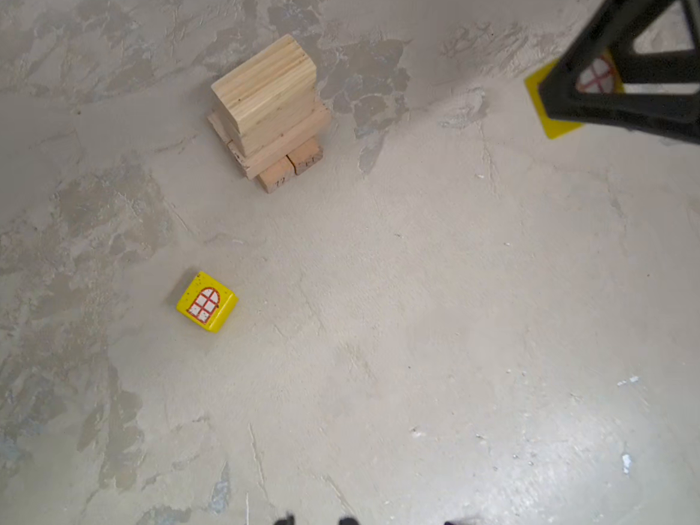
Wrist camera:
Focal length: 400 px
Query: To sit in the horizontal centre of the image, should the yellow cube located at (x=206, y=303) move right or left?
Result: right
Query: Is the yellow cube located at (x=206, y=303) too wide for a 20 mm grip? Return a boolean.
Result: true
